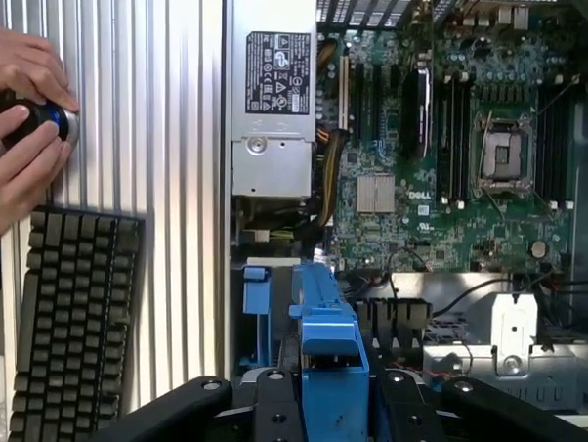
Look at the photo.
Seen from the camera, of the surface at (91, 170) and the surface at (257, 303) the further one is the surface at (91, 170).
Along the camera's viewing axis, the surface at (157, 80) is 0.469 metres out.
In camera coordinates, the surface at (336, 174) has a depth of 0.379 metres.
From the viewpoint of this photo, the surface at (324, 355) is 0.118 metres away.
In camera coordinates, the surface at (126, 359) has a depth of 0.457 metres.
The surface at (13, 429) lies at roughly 0.445 metres from the camera.
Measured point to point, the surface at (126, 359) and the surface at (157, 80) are 0.338 metres apart.
